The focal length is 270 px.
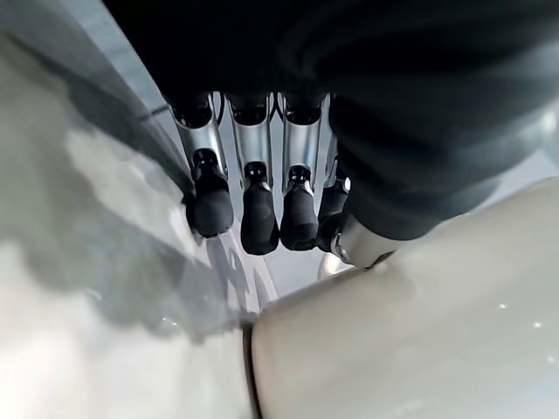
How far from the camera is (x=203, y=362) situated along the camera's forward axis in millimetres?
81

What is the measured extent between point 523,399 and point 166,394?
105 mm

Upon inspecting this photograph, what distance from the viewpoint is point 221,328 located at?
0.104 m

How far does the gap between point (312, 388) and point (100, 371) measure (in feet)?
0.266

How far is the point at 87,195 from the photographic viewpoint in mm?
48

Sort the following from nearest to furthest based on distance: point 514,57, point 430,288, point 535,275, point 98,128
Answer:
point 514,57 → point 98,128 → point 535,275 → point 430,288

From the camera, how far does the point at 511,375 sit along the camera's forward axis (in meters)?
0.086

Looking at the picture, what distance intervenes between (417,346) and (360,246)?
3.8 cm

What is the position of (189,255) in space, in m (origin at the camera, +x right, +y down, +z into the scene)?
(-0.035, 0.011, 0.099)

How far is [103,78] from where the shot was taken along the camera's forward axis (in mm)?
70

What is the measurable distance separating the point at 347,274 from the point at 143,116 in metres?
0.107

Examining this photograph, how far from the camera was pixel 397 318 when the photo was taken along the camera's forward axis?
0.329 ft

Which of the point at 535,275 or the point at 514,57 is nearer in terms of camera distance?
the point at 514,57

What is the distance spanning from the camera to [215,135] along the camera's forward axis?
4.38 inches

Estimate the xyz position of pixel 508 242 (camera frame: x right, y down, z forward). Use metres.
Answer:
(0.075, 0.006, 0.092)

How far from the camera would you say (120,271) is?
5.4 cm

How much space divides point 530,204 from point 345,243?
0.219 ft

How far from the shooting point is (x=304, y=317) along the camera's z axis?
112 millimetres

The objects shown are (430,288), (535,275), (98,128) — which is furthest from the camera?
(430,288)

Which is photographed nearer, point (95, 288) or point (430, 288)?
point (95, 288)

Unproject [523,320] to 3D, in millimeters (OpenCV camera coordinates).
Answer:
(74, 29, 84)

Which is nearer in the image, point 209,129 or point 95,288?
point 95,288
